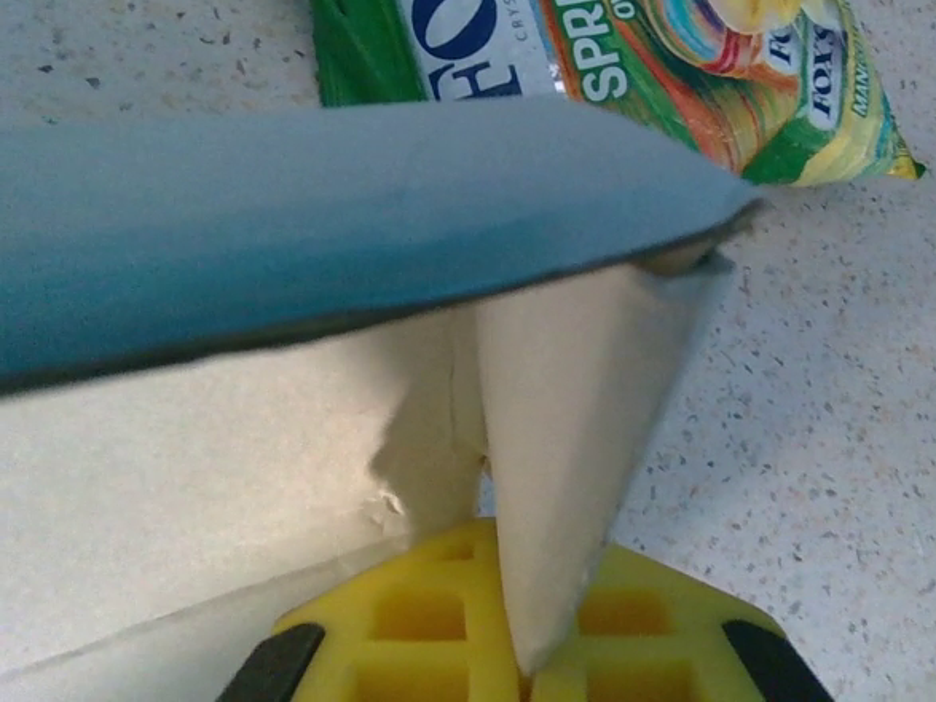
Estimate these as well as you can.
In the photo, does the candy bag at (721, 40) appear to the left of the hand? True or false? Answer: False
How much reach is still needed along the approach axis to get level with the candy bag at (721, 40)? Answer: 9.4 cm
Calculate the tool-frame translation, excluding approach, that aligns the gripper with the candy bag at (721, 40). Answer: Right by 4.8 cm / up by 6.8 cm
